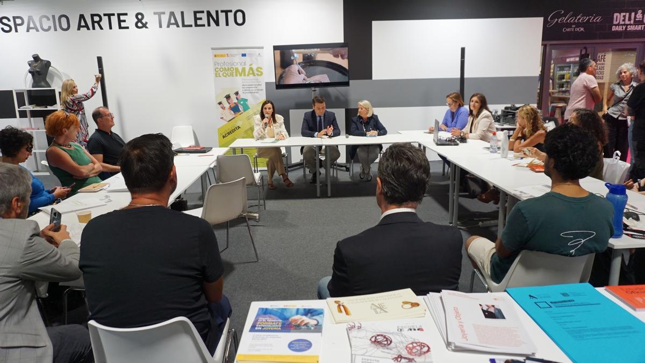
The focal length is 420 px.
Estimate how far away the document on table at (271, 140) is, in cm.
551.2
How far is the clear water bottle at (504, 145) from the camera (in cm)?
389.6
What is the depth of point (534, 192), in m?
2.73
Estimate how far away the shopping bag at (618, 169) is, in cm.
308.2
